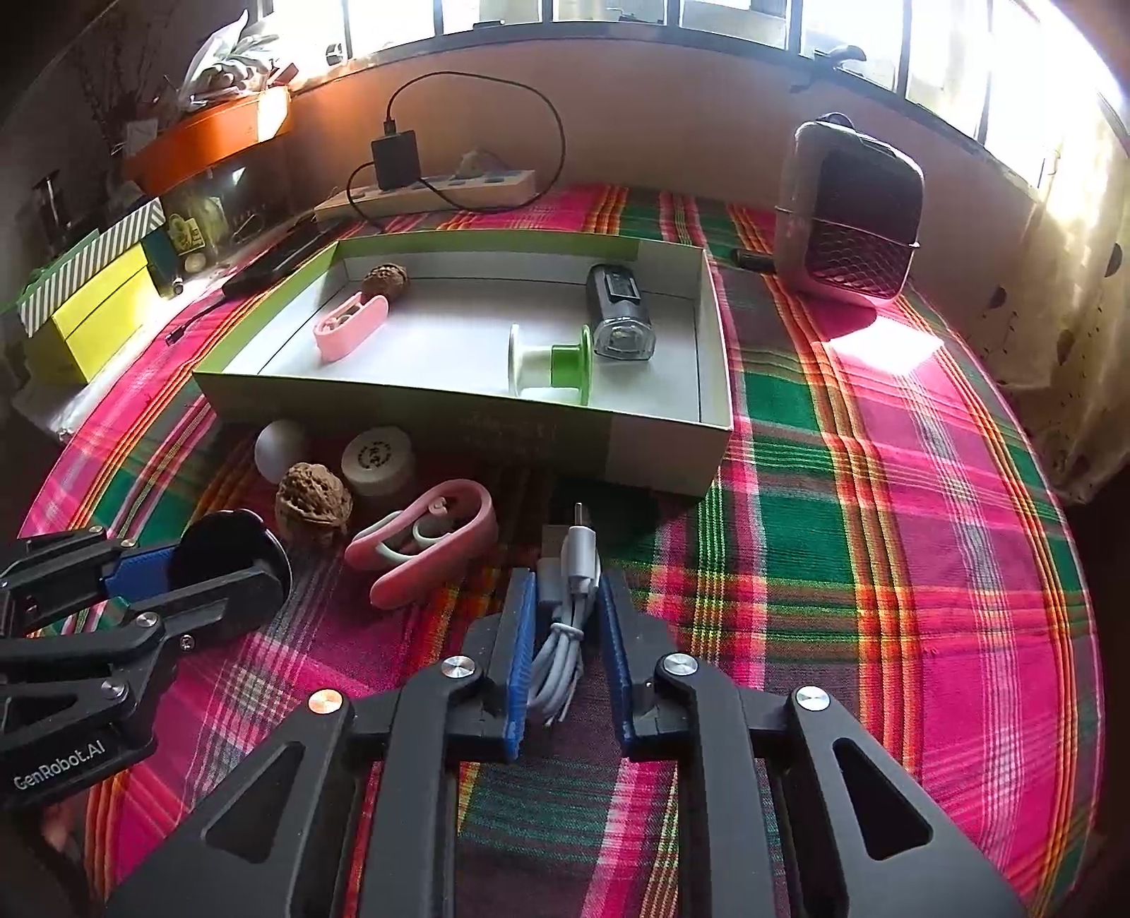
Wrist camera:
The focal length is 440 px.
**Question:** After turning the printed photo 180 degrees, which side of the walnut at column 311, row 498 is the small heater at column 849, row 212 on, right or left?
**Answer:** Left.

**Question:** Suppose the pink clip at column 449, row 527 gets carried past the small heater at column 849, row 212 to its far side. Would it go right or left across the image?
**Answer:** Right.

**Question:** If a sheet were pulled sideways across the picture so it covered the power strip at column 496, row 189 before the walnut at column 311, row 498, which side would it come from, left or right?
**Answer:** Right.

**Question:** Is it correct to say that the small heater at column 849, row 212 sits farther from the camera than the walnut at column 311, row 498?
**Answer:** Yes.

